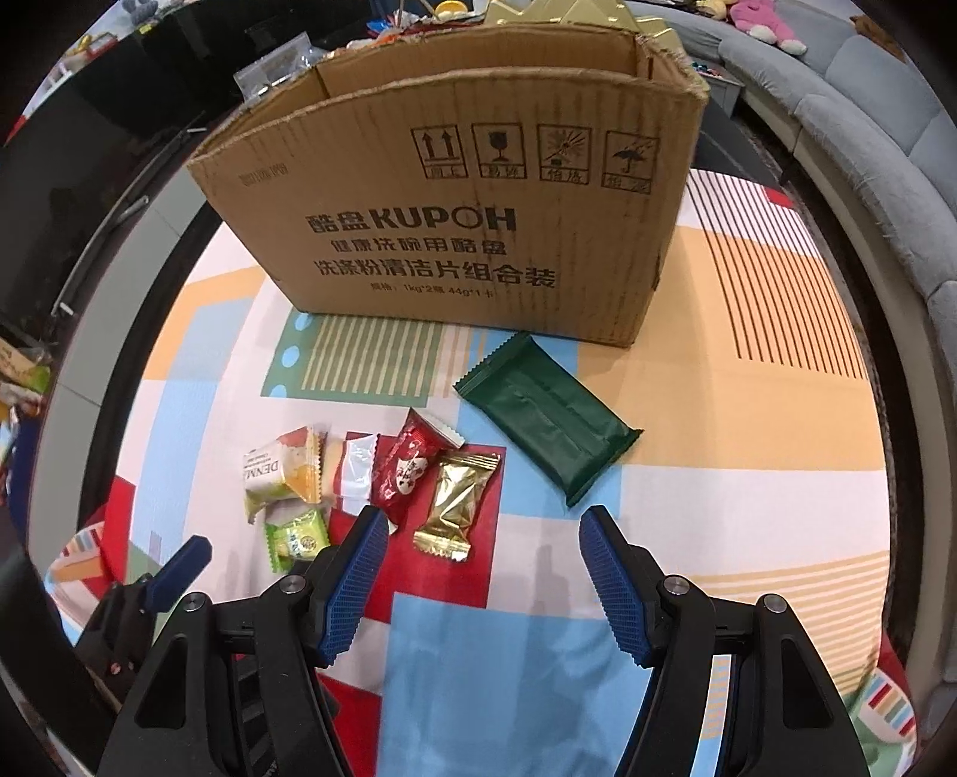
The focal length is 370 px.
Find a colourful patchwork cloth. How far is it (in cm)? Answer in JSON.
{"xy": [752, 484], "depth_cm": 16.4}
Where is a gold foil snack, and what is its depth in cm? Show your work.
Pixel: (463, 473)
Opposite edges: (437, 555), (471, 454)
Span in the image = √((471 − 437)² + (555 − 454)²) = 107 px
True span ≈ 5.5 cm
Depth = focal length × true span / span in the image = 370 × 5.5 / 107 = 19.0 cm
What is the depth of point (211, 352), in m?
0.266
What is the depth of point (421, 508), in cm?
19.0
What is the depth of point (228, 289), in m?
0.294
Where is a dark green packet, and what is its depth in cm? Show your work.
Pixel: (520, 387)
Opposite edges: (515, 443), (579, 382)
Span in the image = √((579 − 515)² + (443 − 382)²) = 88 px
True span ≈ 4.7 cm
Depth = focal length × true span / span in the image = 370 × 4.7 / 88 = 19.8 cm
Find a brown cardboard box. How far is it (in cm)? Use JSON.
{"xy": [490, 176], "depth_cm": 11.2}
